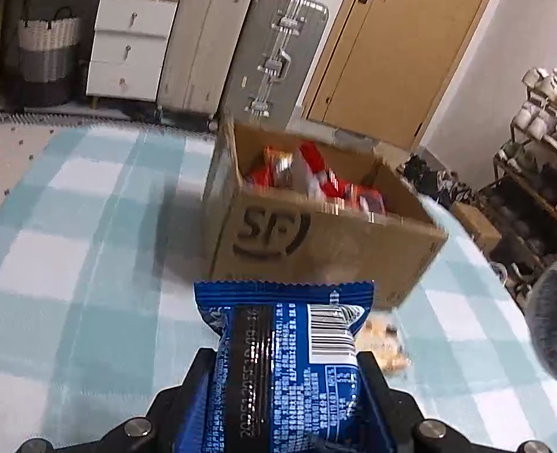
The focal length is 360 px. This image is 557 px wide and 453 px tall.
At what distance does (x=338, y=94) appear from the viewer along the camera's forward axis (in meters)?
2.344

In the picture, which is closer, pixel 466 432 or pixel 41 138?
pixel 466 432

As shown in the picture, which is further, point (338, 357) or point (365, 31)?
point (365, 31)

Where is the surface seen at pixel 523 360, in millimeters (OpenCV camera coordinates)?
(321, 166, 368)

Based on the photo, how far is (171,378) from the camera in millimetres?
229

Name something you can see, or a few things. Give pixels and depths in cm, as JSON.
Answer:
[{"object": "desk", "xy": [73, 309], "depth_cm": 24.3}, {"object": "cardboard box", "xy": [326, 244], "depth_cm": 28.3}]

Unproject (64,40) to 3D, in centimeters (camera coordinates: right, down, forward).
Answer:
(-99.1, -89.9, 131.2)

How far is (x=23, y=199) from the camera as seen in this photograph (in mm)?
319

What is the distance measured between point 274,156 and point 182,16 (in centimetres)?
137.3

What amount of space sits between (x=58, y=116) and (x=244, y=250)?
163.3 cm

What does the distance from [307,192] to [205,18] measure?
4.728ft

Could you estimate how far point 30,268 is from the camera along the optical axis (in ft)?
0.843

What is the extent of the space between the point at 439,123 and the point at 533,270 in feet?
5.034

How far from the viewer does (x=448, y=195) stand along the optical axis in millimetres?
1807

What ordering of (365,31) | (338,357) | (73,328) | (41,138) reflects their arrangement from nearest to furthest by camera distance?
(338,357) → (73,328) → (41,138) → (365,31)

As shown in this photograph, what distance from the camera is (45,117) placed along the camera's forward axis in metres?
1.385

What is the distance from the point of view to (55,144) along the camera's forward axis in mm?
422

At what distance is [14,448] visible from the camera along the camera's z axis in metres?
0.144
